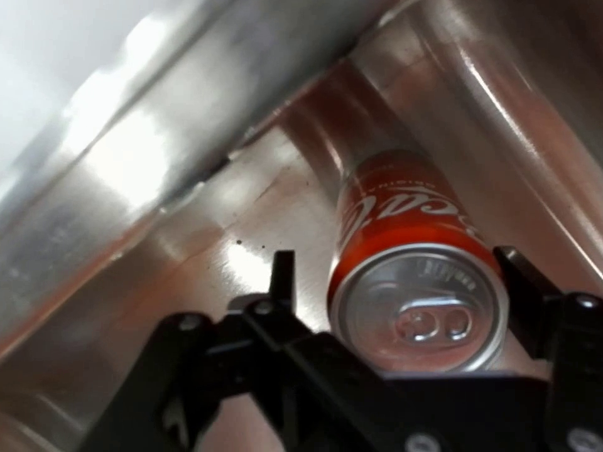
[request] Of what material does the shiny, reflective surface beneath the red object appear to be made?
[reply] The surface appears to be made of metal.
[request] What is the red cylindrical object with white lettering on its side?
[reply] A Coca-Cola can
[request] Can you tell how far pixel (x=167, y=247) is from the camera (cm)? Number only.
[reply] 24.8
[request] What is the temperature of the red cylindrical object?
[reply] The temperature of the red object cannot be determined from the photo.
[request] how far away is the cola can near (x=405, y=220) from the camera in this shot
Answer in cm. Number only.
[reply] 14.3
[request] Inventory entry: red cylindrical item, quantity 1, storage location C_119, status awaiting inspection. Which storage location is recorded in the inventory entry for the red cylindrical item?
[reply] The recorded storage location is C_119.
